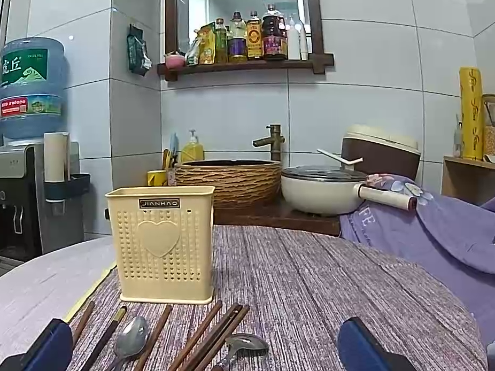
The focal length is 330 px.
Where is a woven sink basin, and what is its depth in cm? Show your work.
Location: (240, 182)
Opposite edges: (228, 160), (228, 208)
Apparent size = 208 - 160 = 48 px
True size ~ 15.2 cm
Depth = focal length * true size / apparent size = 330 * 15.2 / 48 = 104.5 cm
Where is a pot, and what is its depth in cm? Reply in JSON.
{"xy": [326, 191], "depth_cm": 88.4}
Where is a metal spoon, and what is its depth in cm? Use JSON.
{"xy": [244, 343], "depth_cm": 32.6}
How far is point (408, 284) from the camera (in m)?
0.459
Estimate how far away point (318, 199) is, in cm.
90.2
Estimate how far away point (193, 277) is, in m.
0.439
